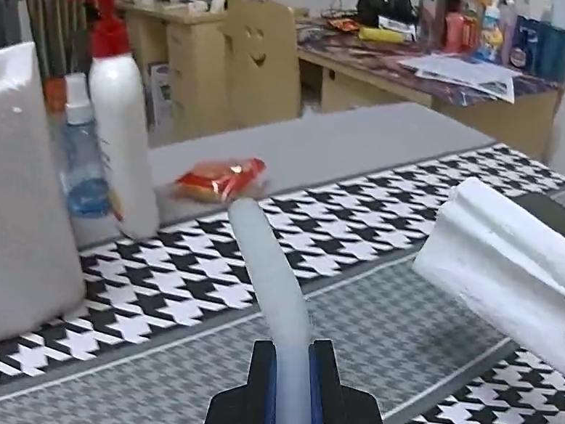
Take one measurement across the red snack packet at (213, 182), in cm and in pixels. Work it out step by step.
Real size ~ 7.8 cm
Edges: (174, 185), (258, 179)
Apparent size = sqrt((258 - 174)**2 + (185 - 179)**2) = 84 px
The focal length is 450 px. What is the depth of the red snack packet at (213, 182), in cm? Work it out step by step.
Distance from the camera = focal length * real size / apparent size = 450 * 7.8 / 84 = 41.8 cm
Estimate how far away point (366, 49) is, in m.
1.022
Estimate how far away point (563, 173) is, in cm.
108.5
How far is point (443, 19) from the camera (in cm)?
110.6
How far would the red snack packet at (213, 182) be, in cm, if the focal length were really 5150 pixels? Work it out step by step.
Distance from the camera = focal length * real size / apparent size = 5150 * 7.8 / 84 = 478.2 cm
